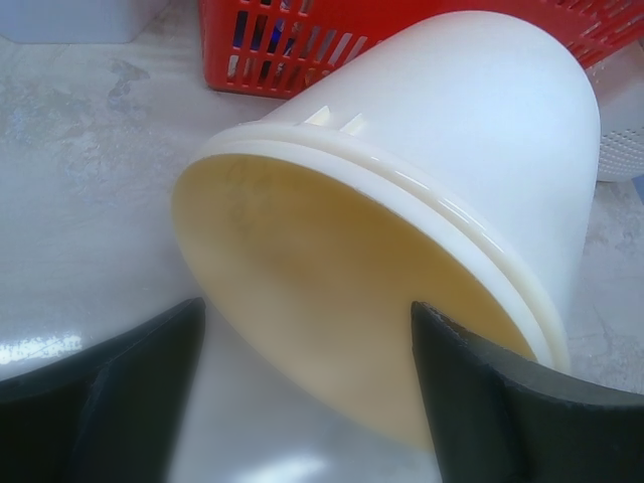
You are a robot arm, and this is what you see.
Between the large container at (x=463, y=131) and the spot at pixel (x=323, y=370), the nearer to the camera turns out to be the large container at (x=463, y=131).
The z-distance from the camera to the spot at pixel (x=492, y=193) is 15.4cm.
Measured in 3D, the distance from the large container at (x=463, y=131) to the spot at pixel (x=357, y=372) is 19.8cm.
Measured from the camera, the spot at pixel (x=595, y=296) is 51.8cm away.
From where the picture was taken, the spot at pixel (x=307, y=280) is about 29.0cm away.
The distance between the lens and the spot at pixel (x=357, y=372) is 29.5cm.
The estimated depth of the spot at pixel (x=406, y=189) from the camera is 13.7cm.
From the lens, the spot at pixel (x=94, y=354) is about 9.1cm away.
